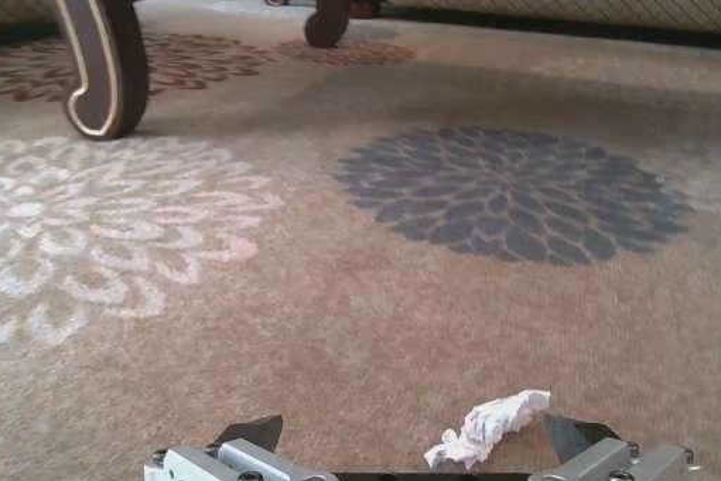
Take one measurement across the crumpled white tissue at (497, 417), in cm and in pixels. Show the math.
Real size ≈ 6.1 cm
Endpoints: (443, 463), (532, 389)
Apparent size = √((532 − 443)² + (463 − 389)²) = 116 px
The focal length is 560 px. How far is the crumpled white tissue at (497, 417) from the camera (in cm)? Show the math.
Depth = focal length × real size / apparent size = 560 × 6.1 / 116 = 29.4 cm
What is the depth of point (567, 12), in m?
1.445
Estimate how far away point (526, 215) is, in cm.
53.2
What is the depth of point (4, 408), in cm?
30.2
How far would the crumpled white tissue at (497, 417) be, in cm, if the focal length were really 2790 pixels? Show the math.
Depth = focal length × real size / apparent size = 2790 × 6.1 / 116 = 146.7 cm
